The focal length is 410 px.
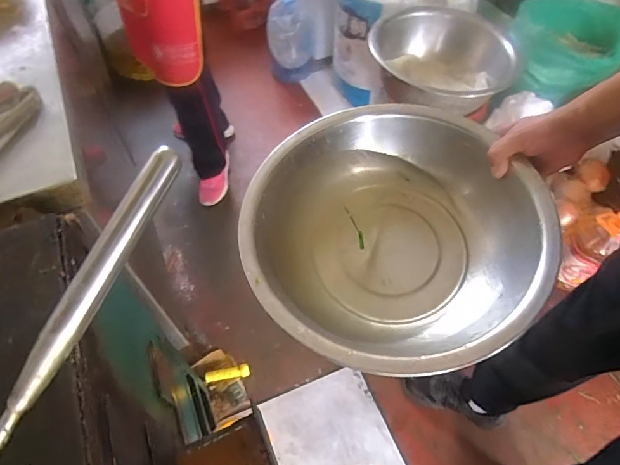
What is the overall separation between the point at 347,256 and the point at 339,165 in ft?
0.445

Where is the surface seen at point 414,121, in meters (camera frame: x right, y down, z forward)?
(0.138, -0.146, 0.545)

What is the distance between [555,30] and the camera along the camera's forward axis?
1.377 meters

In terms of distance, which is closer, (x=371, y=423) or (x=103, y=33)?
(x=371, y=423)

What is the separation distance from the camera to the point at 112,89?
1.795 meters

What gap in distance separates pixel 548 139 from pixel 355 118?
0.230 meters

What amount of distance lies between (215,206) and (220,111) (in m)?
0.480

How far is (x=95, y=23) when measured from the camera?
1.933 meters

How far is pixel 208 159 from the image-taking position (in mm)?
1691

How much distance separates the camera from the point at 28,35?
2.196ft

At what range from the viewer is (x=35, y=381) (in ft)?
0.684

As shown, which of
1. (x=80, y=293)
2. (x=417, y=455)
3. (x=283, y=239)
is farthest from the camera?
(x=417, y=455)

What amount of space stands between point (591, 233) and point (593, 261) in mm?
91

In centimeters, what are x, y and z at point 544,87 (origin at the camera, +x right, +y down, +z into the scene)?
(76.8, -47.5, 135.5)

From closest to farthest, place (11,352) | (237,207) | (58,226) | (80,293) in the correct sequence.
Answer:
(80,293) < (11,352) < (58,226) < (237,207)

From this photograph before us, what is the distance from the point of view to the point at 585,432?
1.204m

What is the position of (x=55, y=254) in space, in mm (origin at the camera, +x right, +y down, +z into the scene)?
(-255, 22, 415)

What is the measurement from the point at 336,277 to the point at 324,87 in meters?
1.710

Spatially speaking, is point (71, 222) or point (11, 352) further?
point (71, 222)

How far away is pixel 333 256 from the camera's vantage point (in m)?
0.520

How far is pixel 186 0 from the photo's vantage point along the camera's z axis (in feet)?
4.421

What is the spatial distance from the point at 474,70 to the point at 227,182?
98.0 centimetres

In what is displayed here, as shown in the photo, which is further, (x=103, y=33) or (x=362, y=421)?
(x=103, y=33)
